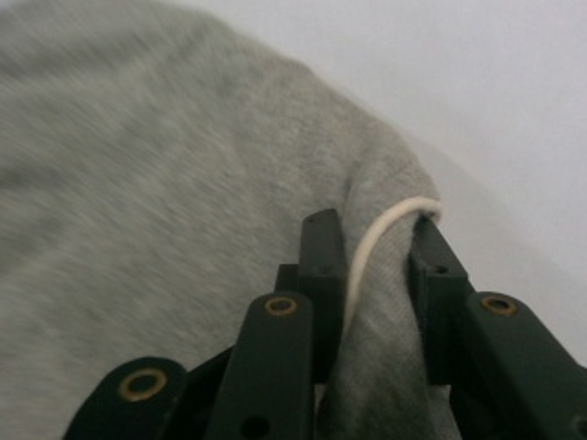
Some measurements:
pixel (314, 96) z-depth: 11.8 centimeters
pixel (120, 127) rearward offset from pixel (470, 365): 5.2 centimeters
pixel (470, 365) to pixel (584, 228) dist: 10.0 centimeters
pixel (584, 228) camera range: 13.1 centimeters
front-most of pixel (268, 303), pixel (281, 30): pixel (268, 303)
